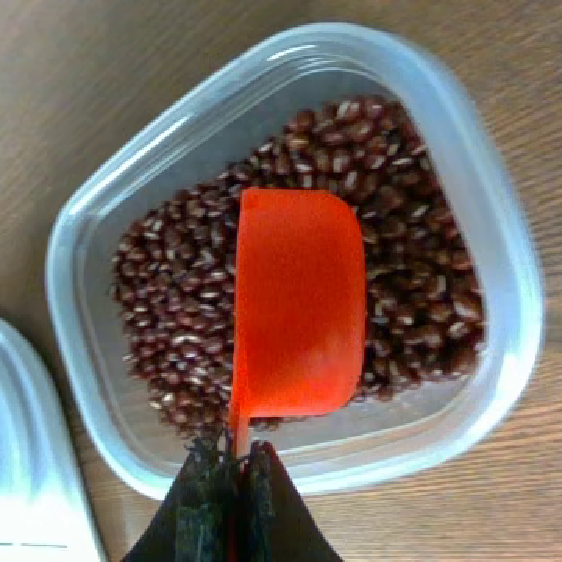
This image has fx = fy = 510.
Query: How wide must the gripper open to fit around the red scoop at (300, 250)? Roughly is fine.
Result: 26 mm
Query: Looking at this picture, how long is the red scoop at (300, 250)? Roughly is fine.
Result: 48 mm
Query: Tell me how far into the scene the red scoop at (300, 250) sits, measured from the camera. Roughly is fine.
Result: 102 mm
